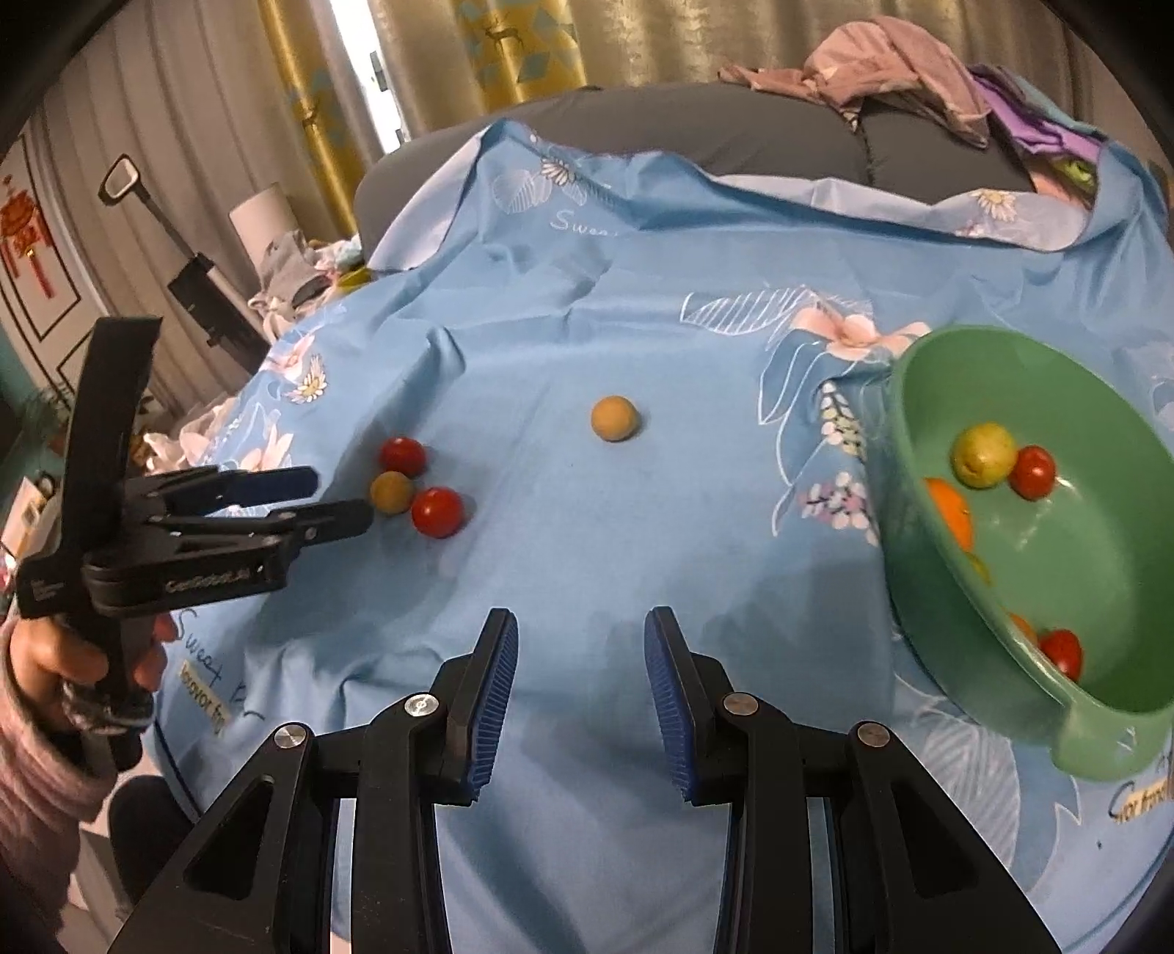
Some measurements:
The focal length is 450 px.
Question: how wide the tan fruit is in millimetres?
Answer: 28 mm

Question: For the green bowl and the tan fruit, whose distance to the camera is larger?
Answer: the tan fruit

